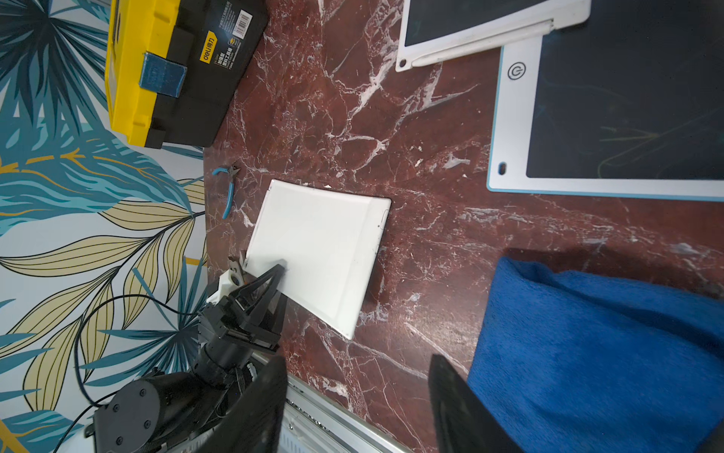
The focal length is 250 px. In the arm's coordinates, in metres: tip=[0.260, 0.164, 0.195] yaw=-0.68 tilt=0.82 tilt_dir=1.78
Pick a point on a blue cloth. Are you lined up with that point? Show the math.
Blue cloth: at (597, 370)
Spot straight below the gripper: (484, 283)
Offset right in the picture ≈ 0.075 m
Offset up in the picture ≈ -0.037 m
Picture right, in the arm's axes = (cos(yaw), sin(yaw)) = (cos(-0.68), sin(-0.68)) = (0.778, -0.629)
Picture up, in the arm's axes = (-sin(yaw), cos(yaw)) = (0.629, 0.778)
Move = offset right × picture right + offset up × picture up = 0.075 × (0.778, -0.629) + (-0.037) × (0.629, 0.778) = (0.035, -0.076) m
Goal = tip + move = (0.260, 0.164) + (0.035, -0.076) = (0.295, 0.088) m
Distance to move = √(0.035² + (-0.076)²) = 0.084 m
Lined up (within 0.02 m)? 0.084 ≥ 0.02, so no
